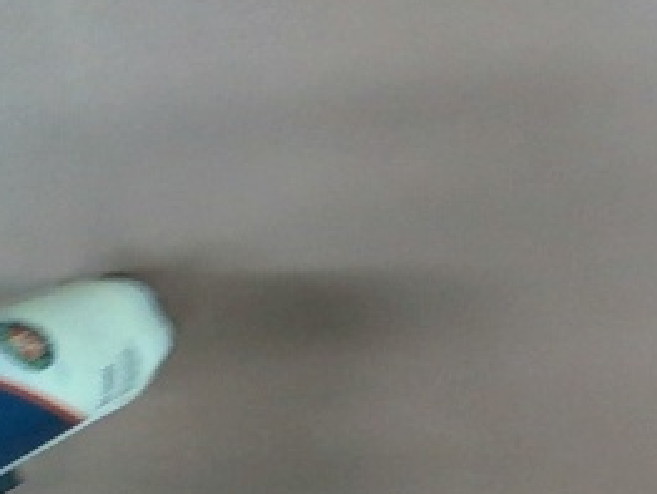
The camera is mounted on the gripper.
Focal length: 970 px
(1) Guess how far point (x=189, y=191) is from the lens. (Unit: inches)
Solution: 21.9
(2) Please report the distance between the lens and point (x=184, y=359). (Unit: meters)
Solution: 0.581
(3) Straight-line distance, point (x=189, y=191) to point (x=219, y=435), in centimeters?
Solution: 14.3
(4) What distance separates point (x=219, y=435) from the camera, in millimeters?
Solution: 585
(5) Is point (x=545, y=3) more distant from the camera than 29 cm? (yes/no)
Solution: Yes
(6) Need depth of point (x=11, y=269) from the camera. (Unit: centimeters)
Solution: 60.4
